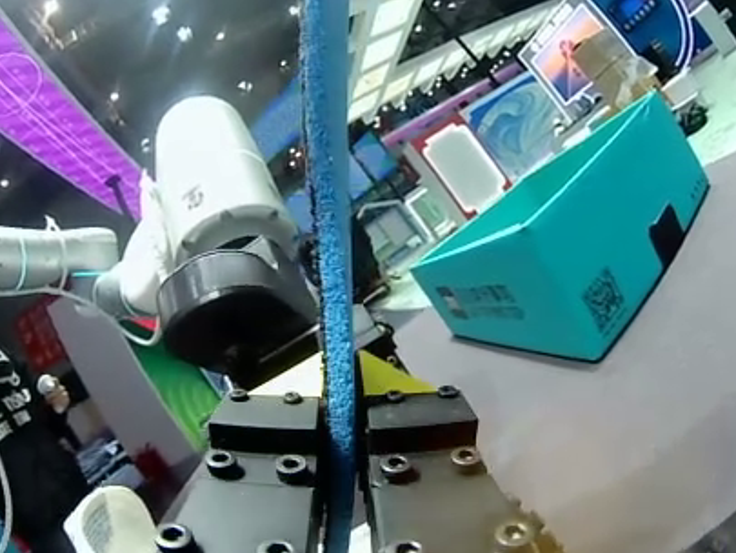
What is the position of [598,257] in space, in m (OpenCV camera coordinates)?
(0.198, -0.009, 0.290)

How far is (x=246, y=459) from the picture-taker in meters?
0.07

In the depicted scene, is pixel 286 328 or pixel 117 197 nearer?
pixel 286 328

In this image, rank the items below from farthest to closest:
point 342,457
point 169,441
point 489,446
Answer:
point 169,441
point 489,446
point 342,457

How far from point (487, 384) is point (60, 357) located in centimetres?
611.4

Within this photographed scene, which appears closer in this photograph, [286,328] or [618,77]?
[286,328]

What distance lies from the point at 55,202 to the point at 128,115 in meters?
2.30

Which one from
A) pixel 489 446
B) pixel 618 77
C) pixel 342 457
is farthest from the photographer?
pixel 618 77

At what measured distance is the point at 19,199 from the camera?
4.71 meters

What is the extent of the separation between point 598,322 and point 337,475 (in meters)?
0.28

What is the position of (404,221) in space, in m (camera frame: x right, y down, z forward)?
(0.754, -1.139, 7.905)

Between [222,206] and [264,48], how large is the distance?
298.11 inches

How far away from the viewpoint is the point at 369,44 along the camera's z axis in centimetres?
714.3

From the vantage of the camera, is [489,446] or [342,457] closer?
[342,457]

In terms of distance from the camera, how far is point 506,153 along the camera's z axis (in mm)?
7079

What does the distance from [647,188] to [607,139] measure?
183 millimetres

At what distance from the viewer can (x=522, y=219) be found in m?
0.68

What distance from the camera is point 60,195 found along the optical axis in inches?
224.19

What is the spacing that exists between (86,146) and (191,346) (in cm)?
748.2

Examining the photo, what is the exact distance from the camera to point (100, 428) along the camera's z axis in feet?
13.60

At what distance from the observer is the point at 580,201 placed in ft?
0.95

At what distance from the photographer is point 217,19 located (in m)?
5.01

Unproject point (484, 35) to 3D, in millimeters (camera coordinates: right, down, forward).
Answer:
(2744, -5286, 7175)
